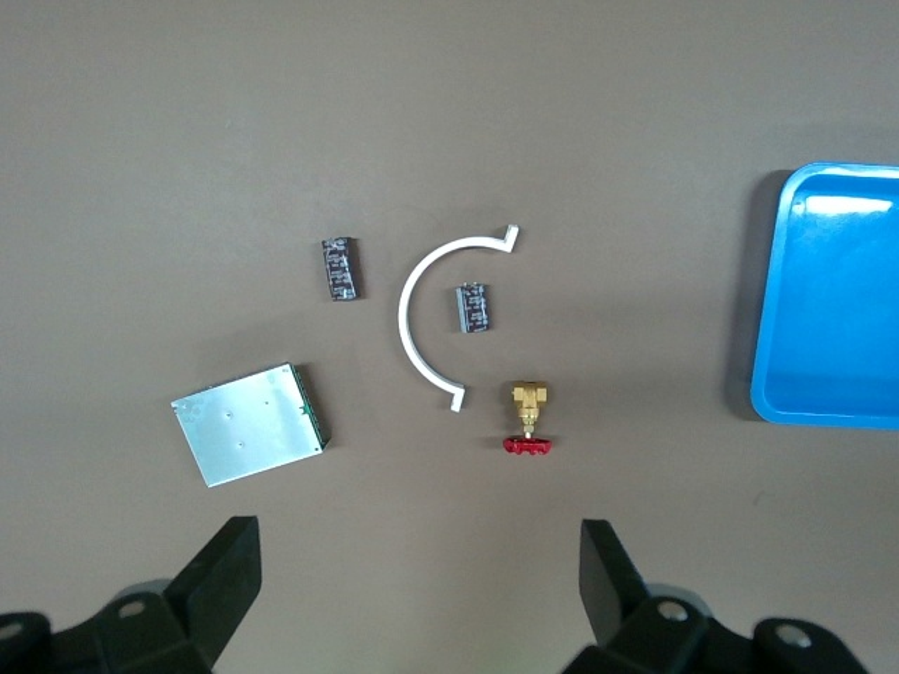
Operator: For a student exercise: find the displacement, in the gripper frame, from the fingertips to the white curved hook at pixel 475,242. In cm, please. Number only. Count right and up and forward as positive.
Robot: [3.1, 12.8, 38.4]
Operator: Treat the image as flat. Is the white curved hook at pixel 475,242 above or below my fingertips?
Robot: above
